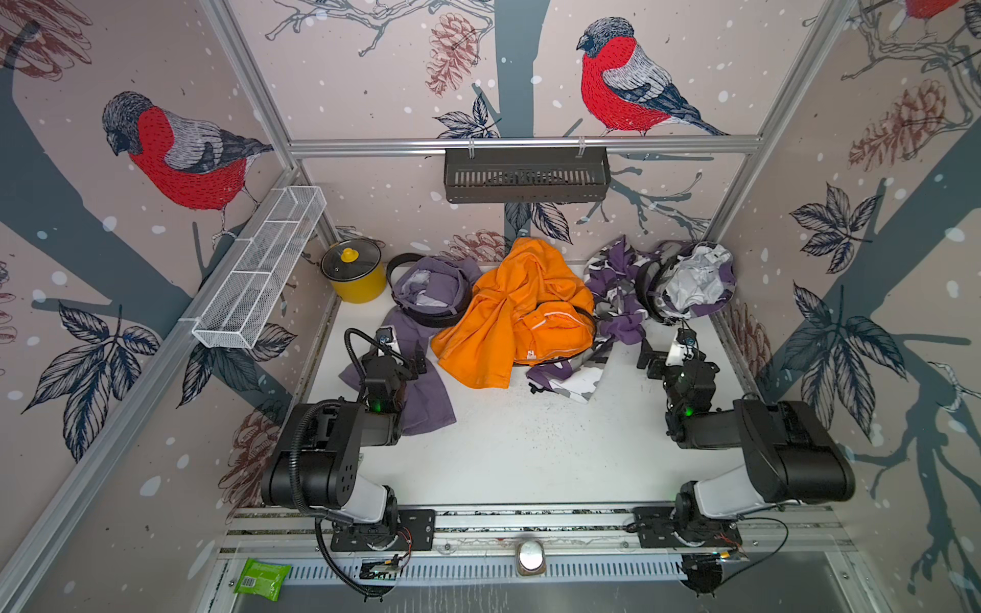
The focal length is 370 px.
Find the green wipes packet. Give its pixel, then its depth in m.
(258, 578), 0.688 m
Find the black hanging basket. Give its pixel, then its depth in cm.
(486, 175), 108.2 cm
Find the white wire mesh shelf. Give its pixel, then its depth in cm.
(255, 270), 79.1 cm
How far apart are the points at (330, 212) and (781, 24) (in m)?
1.19
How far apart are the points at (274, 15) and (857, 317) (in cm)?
126.7
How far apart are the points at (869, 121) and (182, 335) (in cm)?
123.4
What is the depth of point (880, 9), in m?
0.65
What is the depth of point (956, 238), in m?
0.52
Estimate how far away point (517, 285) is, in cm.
106.5
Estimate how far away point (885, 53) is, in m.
0.63
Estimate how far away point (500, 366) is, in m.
0.92
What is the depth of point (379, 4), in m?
0.75
